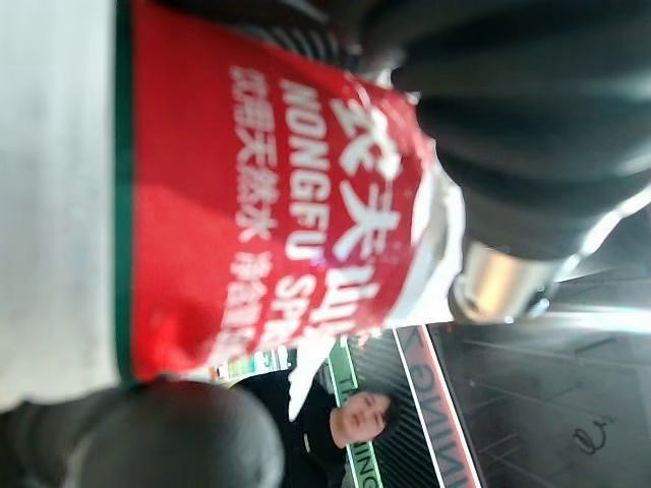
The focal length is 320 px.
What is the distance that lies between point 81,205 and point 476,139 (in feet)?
0.418

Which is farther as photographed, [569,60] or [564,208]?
[564,208]

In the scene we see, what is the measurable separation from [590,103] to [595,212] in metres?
0.032

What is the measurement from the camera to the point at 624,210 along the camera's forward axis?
0.228 ft

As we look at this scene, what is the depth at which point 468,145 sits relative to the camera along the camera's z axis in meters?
0.079

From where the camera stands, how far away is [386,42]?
65 millimetres

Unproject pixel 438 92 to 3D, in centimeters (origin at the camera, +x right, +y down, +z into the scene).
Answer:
(2.3, -3.7, 7.0)

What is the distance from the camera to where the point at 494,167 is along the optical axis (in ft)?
0.258

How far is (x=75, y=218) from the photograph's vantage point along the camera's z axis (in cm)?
11.1

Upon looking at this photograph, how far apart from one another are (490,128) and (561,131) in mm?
20

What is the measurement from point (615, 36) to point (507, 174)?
39mm

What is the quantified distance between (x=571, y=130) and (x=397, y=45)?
36mm

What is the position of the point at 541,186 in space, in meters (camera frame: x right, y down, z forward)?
(0.049, -0.018, 0.075)

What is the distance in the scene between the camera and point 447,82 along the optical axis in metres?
0.065

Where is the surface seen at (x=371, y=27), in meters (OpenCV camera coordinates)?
(0.008, -0.048, 0.065)

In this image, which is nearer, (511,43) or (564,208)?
(511,43)

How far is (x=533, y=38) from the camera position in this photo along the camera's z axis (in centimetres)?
4.7

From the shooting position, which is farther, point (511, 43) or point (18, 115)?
point (18, 115)

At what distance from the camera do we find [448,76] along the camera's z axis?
0.063 metres

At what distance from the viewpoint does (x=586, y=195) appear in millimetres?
67
